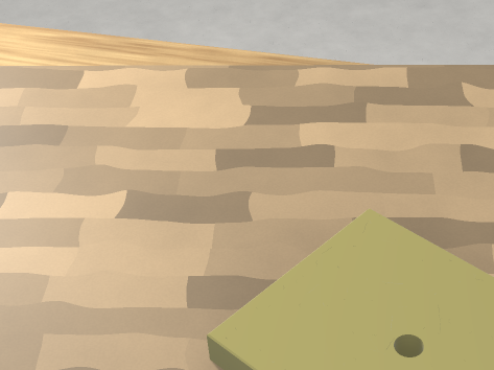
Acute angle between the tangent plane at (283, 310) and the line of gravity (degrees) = 90
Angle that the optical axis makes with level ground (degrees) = 39
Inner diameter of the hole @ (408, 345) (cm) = 0.9
